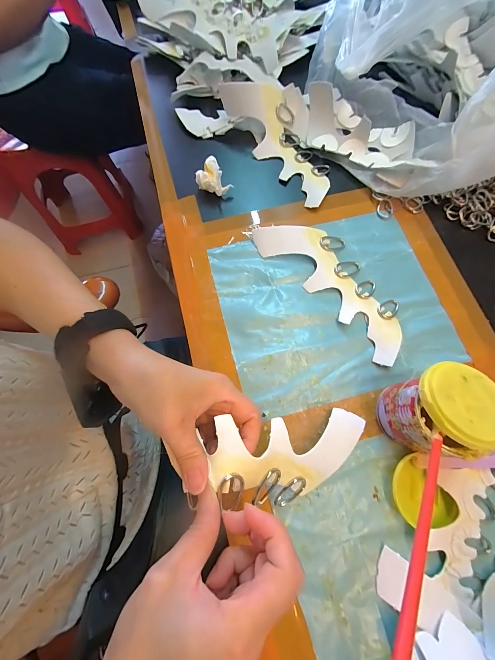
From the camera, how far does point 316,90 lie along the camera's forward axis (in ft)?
1.26

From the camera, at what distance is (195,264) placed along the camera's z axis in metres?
0.34

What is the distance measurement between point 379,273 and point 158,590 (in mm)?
348

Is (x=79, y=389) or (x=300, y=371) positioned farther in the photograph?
(x=300, y=371)

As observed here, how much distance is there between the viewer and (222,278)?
32.8 cm

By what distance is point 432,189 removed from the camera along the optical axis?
13.27 inches

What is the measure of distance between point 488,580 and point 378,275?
0.30m

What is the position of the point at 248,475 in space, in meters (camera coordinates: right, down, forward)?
(0.001, 0.109, 0.206)

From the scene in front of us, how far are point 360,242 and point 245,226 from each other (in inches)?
5.77

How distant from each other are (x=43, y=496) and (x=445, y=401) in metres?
0.35

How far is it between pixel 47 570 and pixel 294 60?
0.71m

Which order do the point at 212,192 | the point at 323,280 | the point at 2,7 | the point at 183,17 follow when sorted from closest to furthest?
the point at 323,280
the point at 212,192
the point at 183,17
the point at 2,7

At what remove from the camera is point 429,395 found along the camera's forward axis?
20.5 centimetres

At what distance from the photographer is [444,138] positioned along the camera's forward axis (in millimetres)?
321

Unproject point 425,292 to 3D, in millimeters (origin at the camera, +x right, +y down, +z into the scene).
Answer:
(210, -45, 324)

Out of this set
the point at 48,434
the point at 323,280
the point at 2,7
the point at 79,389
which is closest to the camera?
the point at 79,389

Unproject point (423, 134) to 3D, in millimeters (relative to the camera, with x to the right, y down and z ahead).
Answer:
(221, -244, 343)

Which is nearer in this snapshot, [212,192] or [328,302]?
[328,302]

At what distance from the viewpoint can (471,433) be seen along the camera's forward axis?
19.2 cm

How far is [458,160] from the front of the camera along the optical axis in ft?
0.98

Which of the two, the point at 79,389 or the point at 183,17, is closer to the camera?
the point at 79,389

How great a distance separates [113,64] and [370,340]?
3.249 ft

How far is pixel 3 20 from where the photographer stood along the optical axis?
0.46 meters
